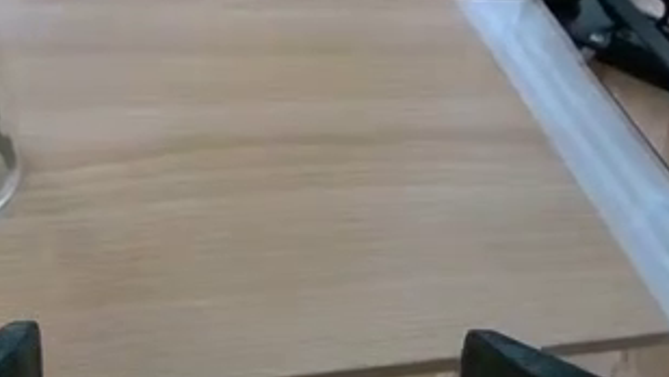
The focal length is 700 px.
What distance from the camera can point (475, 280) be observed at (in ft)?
0.865

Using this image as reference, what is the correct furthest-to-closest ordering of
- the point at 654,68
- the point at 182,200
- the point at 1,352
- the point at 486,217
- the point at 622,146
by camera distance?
the point at 654,68
the point at 622,146
the point at 486,217
the point at 182,200
the point at 1,352

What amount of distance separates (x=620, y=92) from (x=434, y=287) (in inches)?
18.67

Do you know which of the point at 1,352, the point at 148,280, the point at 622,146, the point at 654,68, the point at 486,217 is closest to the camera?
the point at 1,352

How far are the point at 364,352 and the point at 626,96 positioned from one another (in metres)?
0.513

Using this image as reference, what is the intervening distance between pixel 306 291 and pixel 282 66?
0.384ft

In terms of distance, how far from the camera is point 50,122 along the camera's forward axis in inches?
9.98

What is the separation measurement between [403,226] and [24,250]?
0.138 metres

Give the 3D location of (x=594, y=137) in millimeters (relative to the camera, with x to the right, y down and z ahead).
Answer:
(113, -22, 340)

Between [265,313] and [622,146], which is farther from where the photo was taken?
[622,146]

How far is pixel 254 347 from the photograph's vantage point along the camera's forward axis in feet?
0.712

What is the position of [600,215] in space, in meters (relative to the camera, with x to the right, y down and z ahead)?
(0.105, 0.012, 0.307)

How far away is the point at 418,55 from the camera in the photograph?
1.138 feet

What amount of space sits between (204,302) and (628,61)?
0.554 m

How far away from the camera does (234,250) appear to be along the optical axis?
24.0 cm

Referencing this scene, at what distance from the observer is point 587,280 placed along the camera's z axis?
280 mm

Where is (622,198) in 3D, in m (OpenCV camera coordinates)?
(0.117, 0.005, 0.318)

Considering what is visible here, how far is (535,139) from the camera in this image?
32.8 centimetres

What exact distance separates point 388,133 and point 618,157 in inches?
4.13

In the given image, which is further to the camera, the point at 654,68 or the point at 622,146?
the point at 654,68

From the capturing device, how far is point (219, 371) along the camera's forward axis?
0.207m

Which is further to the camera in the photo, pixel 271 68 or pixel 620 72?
pixel 620 72

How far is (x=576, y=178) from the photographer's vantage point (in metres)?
0.318
